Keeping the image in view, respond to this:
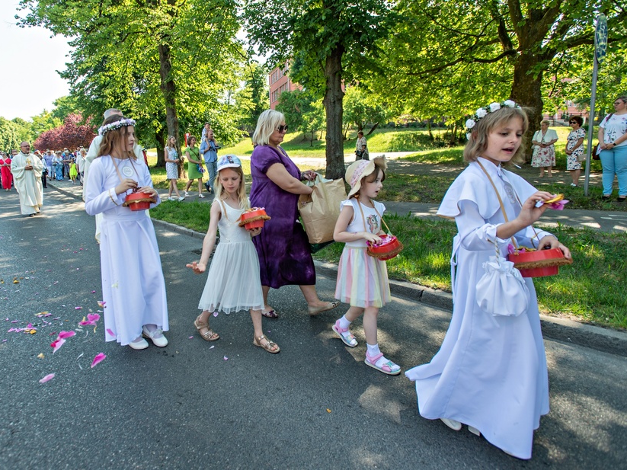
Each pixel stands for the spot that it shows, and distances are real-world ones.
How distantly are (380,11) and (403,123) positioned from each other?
3881 centimetres

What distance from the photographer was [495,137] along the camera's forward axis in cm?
229

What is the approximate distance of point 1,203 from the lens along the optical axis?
15.4 metres

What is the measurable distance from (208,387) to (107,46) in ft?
54.8

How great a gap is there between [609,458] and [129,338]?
359cm

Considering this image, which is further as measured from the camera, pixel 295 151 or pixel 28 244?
pixel 295 151

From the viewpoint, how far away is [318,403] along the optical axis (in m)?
2.85

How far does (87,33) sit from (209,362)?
19.2 m

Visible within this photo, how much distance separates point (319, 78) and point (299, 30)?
141 centimetres

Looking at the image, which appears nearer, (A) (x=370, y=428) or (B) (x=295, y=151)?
(A) (x=370, y=428)

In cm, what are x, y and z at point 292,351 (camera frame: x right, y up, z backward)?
(-19, -106, -363)

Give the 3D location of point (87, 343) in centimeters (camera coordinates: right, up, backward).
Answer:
(-216, -104, -384)

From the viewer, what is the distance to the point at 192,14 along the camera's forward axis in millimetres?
13009

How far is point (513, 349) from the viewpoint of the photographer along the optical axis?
2.26 m

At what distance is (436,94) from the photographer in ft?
60.4

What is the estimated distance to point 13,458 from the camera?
2.36 metres

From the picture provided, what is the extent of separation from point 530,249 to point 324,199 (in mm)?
1884

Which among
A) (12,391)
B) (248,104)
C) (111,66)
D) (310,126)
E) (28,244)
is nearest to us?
(12,391)

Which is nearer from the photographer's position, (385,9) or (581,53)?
(385,9)

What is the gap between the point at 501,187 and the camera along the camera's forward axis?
7.68 feet

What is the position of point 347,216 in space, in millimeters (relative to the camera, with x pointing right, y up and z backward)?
(278, 147, -3233)

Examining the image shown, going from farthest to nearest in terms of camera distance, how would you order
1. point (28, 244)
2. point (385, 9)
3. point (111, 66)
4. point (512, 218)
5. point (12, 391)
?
point (111, 66) > point (385, 9) > point (28, 244) > point (12, 391) > point (512, 218)

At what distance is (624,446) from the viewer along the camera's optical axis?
2.37 meters
